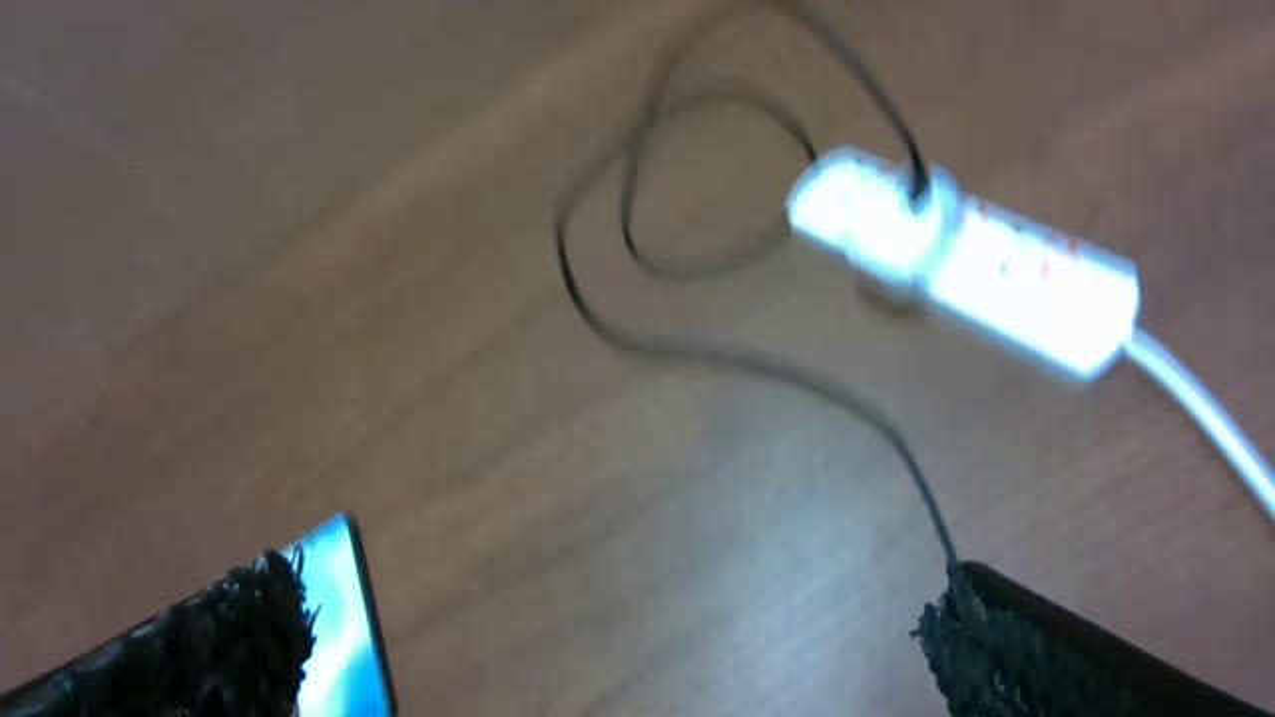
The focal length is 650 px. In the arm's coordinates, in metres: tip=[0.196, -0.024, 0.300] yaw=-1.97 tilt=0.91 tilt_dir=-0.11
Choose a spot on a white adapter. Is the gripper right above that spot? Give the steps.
White adapter: pixel (1042, 289)
Going straight down, the gripper lands at: (826, 638)
Gap right in the image ≈ 0.143 m
Gap up in the image ≈ 0.181 m
Image right, in the arm's axes = (cos(yaw), sin(yaw)) = (cos(-1.97), sin(-1.97)) = (-0.389, -0.921)
Image up, in the arm's axes = (-sin(yaw), cos(yaw)) = (0.921, -0.389)
Move = gap right × image right + gap up × image up = 0.143 × (-0.389, -0.921) + 0.181 × (0.921, -0.389) = (0.111, -0.202) m
New position = tip + move = (0.196, -0.024) + (0.111, -0.202) = (0.307, -0.226) m
Length of the move = √(0.111² + (-0.202)²) = 0.230 m
Lined up (within 0.02 m)? 0.230 ≥ 0.02, so no
